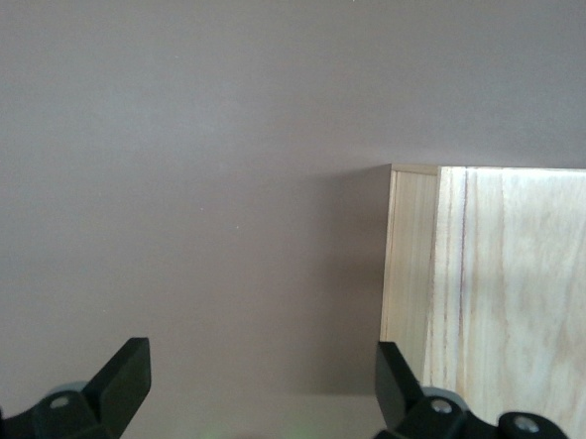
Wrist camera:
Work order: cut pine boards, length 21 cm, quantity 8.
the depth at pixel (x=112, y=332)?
Approx. 26.3 in
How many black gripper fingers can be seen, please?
Two gripper fingers.
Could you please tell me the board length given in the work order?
21 cm
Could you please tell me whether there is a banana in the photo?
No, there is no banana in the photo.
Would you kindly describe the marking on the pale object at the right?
It has wood grain with a thin dark streak running along it.
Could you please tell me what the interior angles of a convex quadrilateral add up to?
They add up to 360 degrees.
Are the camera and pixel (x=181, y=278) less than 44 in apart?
Yes
